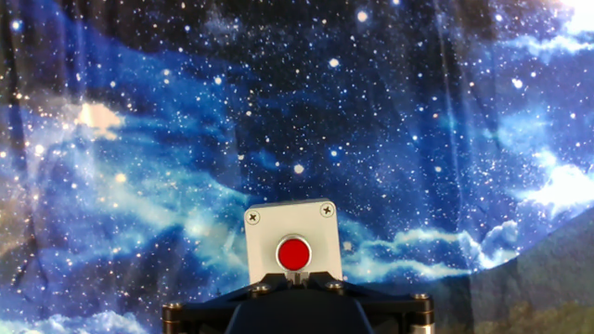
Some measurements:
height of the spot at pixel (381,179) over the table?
Measured up from the table, the spot at pixel (381,179) is at 0.0 cm.

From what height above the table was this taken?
The camera is 39.3 cm above the table.

